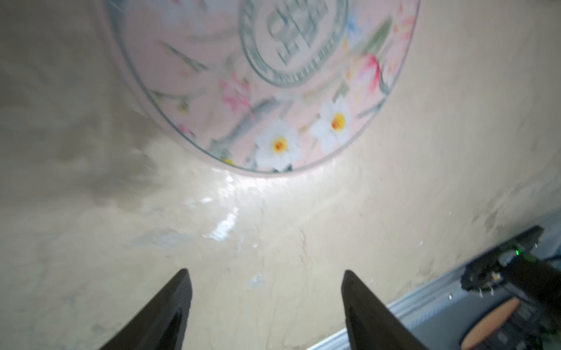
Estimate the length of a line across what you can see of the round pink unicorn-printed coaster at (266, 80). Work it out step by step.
Real size ≈ 16.2 cm
Edge pixels: (131, 87), (392, 87)
Size in pixels = 392 − 131 = 261 px
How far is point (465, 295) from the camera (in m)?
0.40
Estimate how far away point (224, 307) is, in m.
0.18
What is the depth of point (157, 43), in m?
0.09
